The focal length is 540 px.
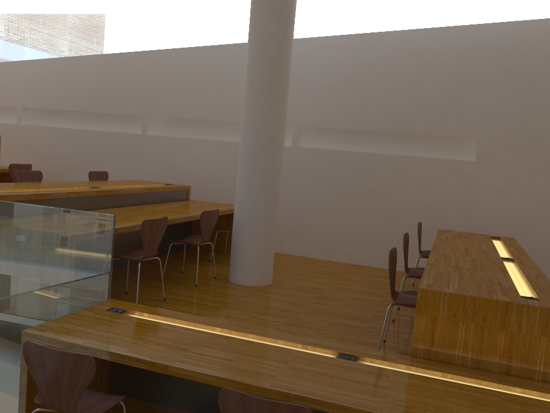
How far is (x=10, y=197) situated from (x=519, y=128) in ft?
16.9

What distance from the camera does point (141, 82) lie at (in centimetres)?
752

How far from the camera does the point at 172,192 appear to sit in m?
6.36

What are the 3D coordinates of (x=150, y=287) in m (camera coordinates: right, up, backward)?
(-1.09, -0.71, -4.75)

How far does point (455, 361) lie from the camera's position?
113 inches

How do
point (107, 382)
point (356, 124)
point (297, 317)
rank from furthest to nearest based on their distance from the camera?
point (356, 124) → point (297, 317) → point (107, 382)

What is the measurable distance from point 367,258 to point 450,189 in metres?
1.28

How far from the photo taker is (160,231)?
420 centimetres

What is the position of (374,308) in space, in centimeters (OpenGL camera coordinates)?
(86, -89, -470)

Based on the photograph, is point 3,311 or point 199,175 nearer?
point 3,311

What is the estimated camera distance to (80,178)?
312 inches

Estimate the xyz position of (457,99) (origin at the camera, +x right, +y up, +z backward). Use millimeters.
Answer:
(2092, 1228, -6211)

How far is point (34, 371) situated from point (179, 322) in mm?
922

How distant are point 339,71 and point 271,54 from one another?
6.25 feet

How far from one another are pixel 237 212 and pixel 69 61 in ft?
14.3

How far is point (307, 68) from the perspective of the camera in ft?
22.1

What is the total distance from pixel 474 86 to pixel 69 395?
538cm

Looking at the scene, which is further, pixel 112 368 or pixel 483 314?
pixel 112 368

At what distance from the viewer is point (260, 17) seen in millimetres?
4926

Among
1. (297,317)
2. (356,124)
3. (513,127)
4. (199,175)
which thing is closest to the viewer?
(297,317)

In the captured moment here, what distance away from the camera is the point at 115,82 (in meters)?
7.65

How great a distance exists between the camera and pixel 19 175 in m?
5.58

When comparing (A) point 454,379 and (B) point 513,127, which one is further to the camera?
(B) point 513,127
